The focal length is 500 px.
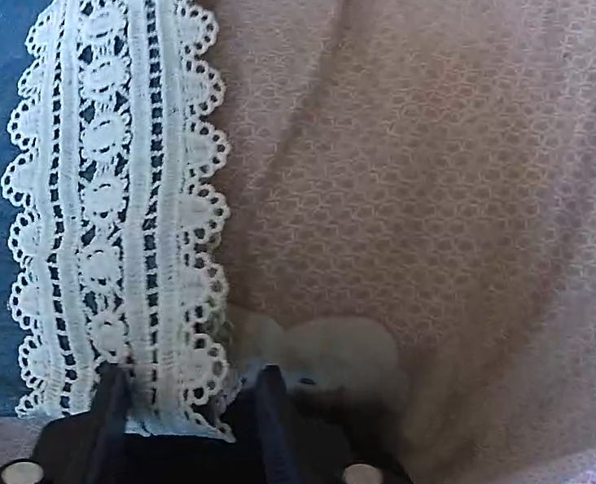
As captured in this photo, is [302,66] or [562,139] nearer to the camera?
[562,139]

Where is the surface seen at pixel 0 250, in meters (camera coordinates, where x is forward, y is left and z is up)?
(0.144, 0.097, -0.002)

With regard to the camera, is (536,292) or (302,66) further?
(302,66)

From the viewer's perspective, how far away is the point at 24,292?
0.446ft

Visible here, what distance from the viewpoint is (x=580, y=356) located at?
11.9 centimetres

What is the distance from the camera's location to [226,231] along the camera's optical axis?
0.450 ft

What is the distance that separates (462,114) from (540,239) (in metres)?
0.04

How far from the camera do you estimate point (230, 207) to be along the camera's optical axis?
0.14 metres

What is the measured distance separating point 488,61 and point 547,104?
0.83 inches

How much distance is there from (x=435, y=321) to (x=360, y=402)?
0.03m

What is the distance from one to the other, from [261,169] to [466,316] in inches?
2.72

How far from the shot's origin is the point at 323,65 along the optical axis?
0.472 ft

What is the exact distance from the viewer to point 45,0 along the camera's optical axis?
6.58 inches

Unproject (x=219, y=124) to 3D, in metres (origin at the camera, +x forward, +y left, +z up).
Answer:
(0.145, 0.023, 0.035)

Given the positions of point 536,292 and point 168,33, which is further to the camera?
point 168,33

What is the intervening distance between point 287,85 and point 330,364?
0.265ft

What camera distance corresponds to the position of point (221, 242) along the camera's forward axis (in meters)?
0.14

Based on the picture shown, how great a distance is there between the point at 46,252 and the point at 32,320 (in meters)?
0.02

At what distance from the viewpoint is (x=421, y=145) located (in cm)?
13.2

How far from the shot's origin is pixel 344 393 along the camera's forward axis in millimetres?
132

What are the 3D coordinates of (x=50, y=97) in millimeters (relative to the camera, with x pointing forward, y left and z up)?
(149, 82, 51)
